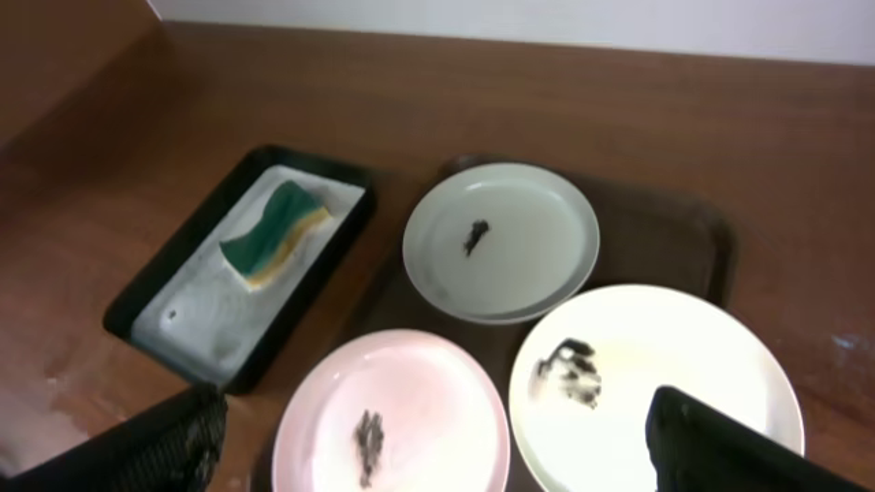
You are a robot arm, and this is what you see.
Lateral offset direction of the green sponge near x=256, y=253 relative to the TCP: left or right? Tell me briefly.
Horizontally, the green sponge near x=256, y=253 is offset from the gripper to the left.
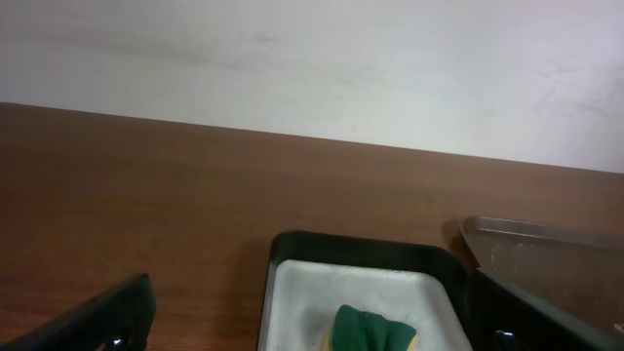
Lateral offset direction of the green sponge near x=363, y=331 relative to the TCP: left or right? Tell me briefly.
Horizontally, the green sponge near x=363, y=331 is offset from the gripper to the right.
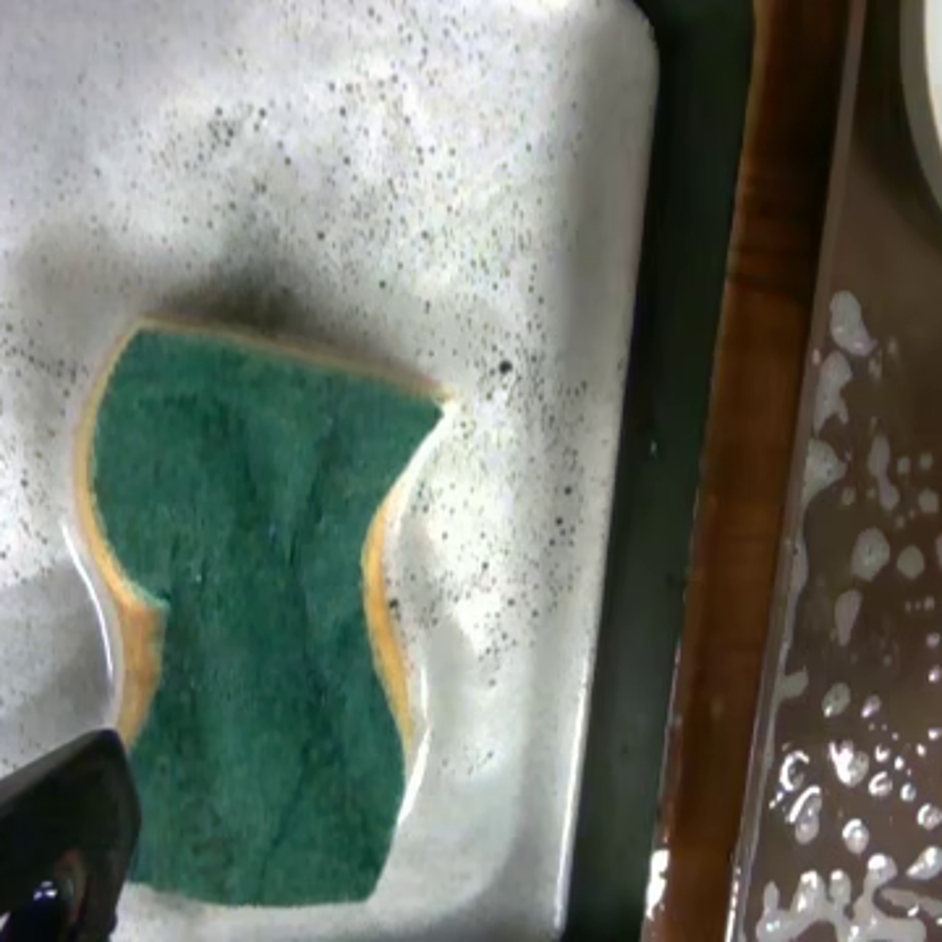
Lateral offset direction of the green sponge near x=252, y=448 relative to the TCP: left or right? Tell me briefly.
Horizontally, the green sponge near x=252, y=448 is offset from the gripper to the left.
